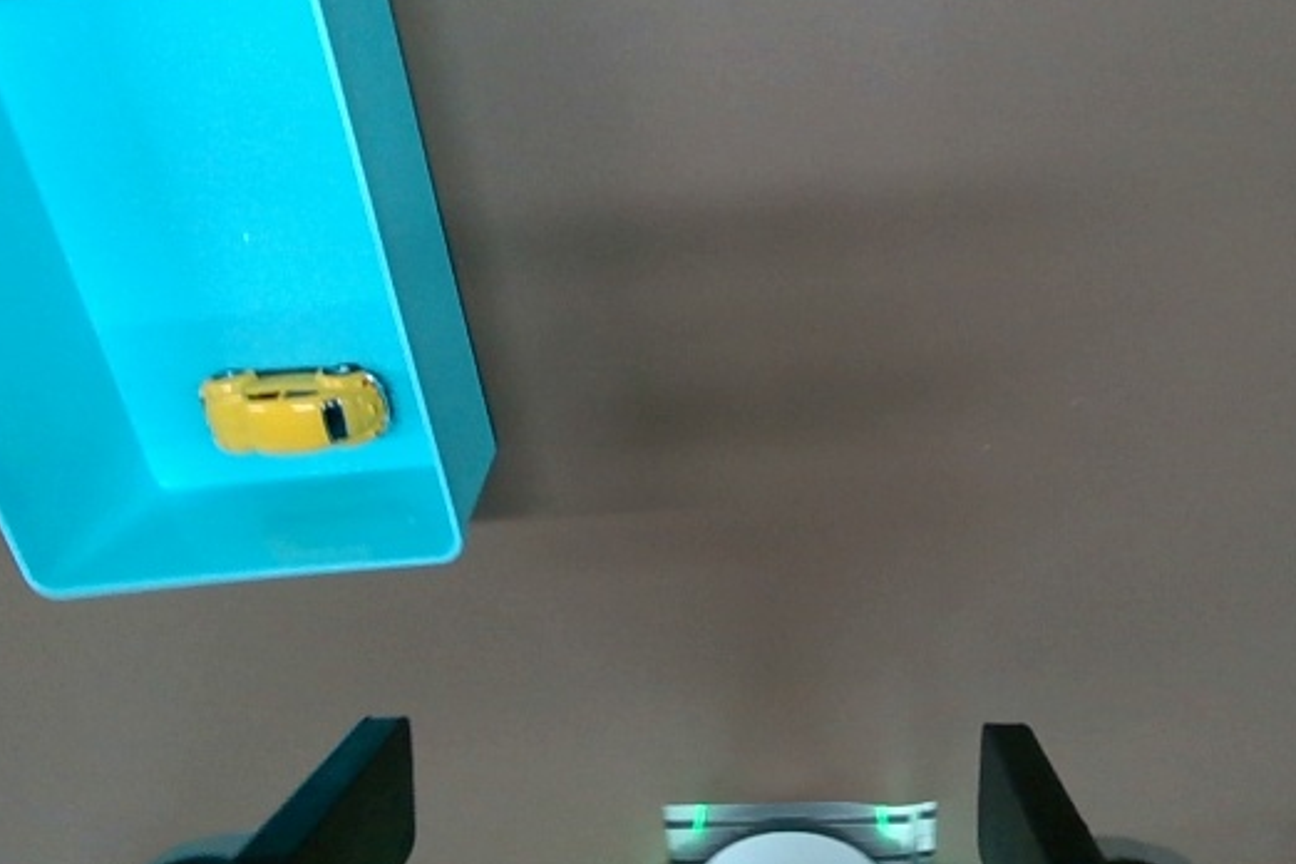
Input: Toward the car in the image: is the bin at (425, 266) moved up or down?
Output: down
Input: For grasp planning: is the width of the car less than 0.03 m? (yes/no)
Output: no
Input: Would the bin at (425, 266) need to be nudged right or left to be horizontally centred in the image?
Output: right
